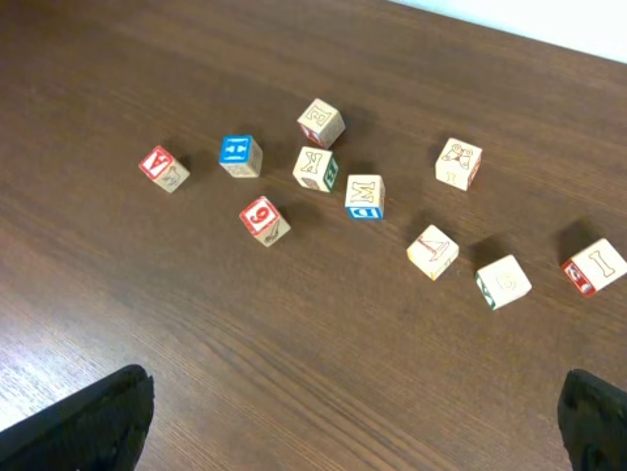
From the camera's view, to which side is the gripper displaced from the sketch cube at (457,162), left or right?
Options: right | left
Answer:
left
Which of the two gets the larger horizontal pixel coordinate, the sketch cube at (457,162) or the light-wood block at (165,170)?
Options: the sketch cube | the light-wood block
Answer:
the sketch cube
